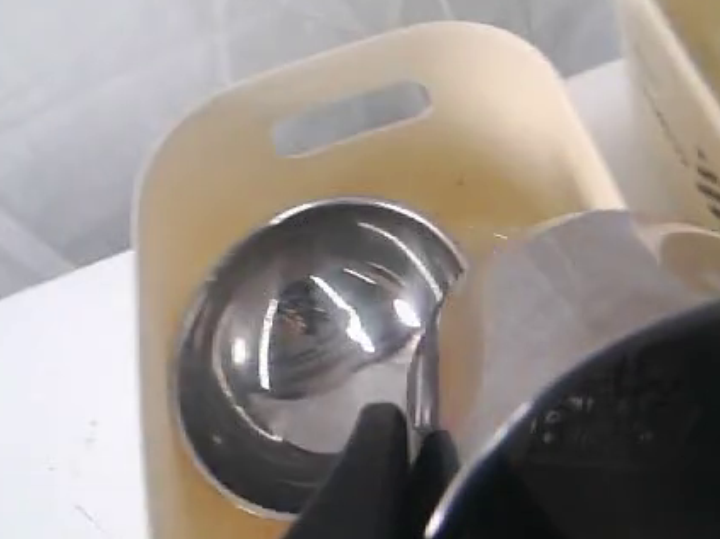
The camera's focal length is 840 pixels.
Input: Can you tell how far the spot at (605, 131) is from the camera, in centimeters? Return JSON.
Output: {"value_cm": 47.9}
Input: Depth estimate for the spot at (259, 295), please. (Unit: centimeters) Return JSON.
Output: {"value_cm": 32.1}
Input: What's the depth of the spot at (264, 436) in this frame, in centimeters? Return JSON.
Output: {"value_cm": 30.1}
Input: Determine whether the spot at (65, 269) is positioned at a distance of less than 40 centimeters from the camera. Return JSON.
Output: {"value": false}
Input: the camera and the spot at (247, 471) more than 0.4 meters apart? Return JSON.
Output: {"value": false}
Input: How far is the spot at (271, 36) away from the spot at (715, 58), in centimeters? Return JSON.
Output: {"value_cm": 25.9}
